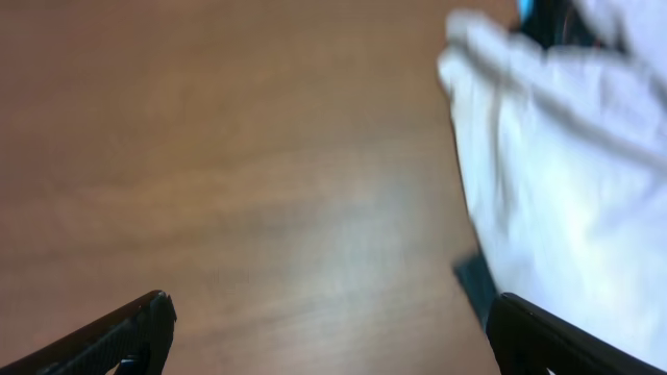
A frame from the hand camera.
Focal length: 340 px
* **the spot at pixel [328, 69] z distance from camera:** 44.5 centimetres
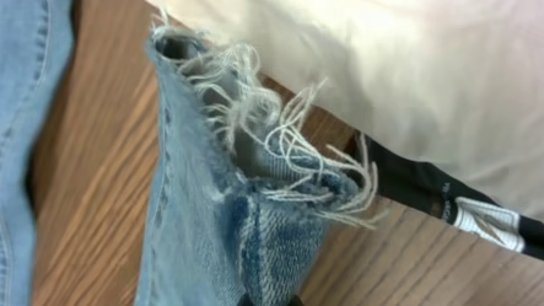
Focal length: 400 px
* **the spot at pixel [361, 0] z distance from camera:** 18.9 centimetres
